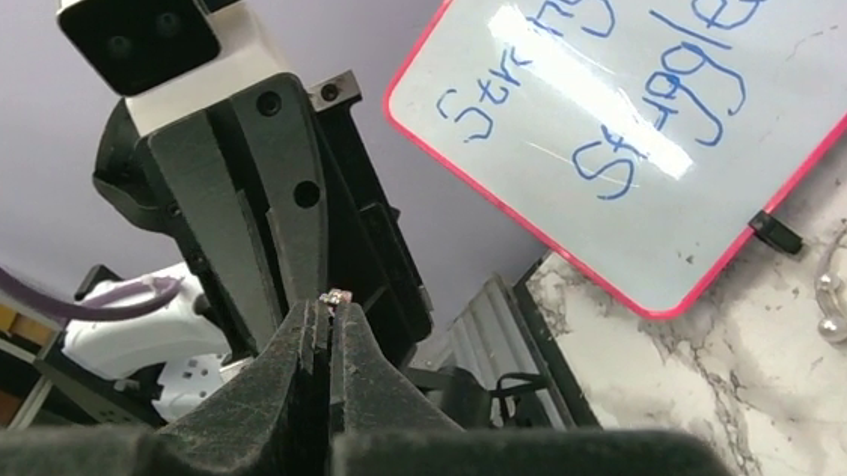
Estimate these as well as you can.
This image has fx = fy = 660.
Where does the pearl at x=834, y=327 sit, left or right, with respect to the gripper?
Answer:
Right.
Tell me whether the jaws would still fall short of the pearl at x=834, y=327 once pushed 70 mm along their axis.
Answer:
Yes.
